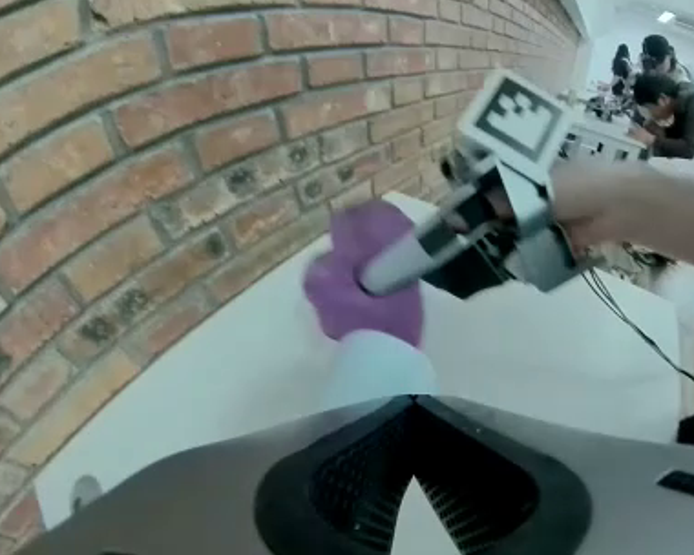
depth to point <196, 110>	11 inches.
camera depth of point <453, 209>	7 inches.
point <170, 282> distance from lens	13 inches.
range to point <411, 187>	26 inches.
